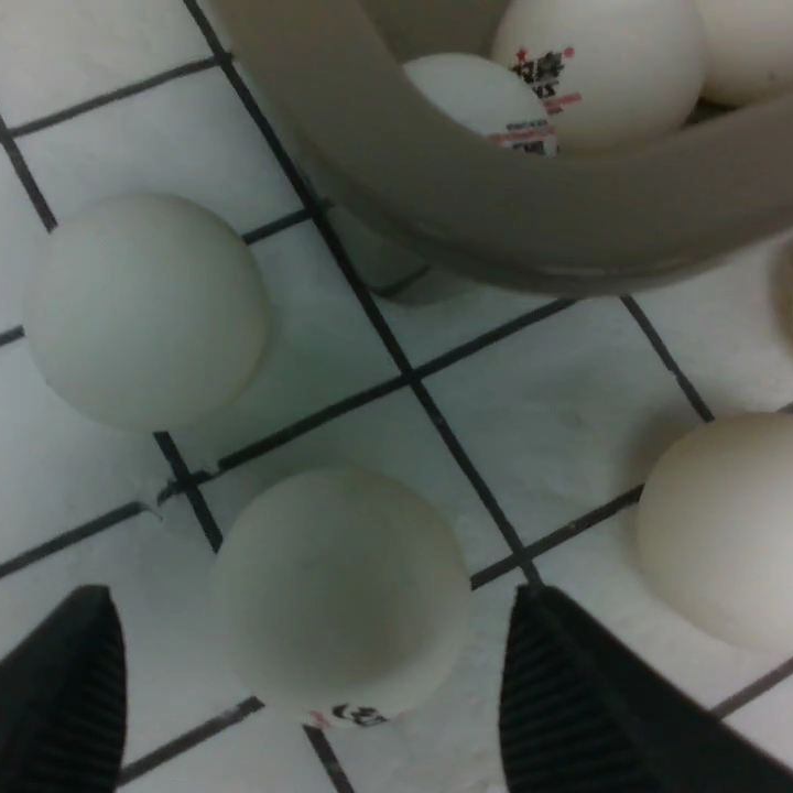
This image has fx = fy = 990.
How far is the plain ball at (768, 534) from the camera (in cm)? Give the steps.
True size ~ 3.9 cm
Endpoints: (750, 647), (789, 415)
Size in pixels = sqrt((789 - 750)**2 + (647 - 415)**2) = 235 px
Distance = focal length * true size / size in pixels = 990 * 3.9 / 235 = 16.4 cm
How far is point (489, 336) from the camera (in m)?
0.20
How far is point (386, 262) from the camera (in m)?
0.18
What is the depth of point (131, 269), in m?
0.16
